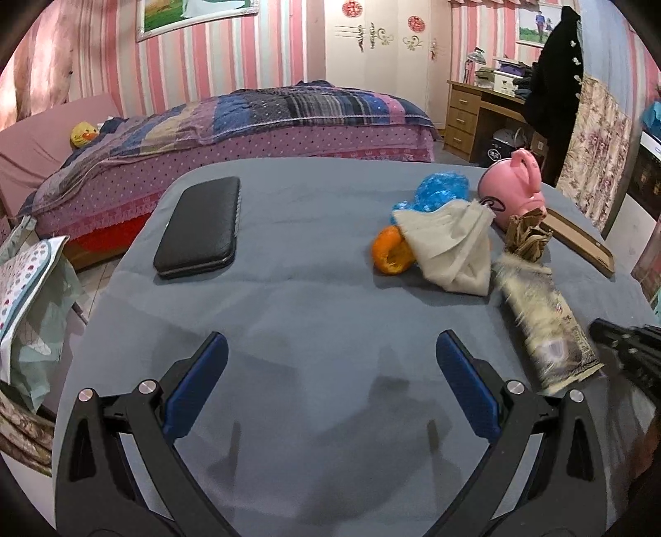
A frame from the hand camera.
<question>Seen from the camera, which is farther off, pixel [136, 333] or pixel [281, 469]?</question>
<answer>Pixel [136, 333].</answer>
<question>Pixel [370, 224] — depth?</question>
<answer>0.245 metres.</answer>
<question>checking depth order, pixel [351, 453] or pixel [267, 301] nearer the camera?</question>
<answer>Pixel [351, 453].</answer>
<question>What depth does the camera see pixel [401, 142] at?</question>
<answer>1.080 metres.</answer>
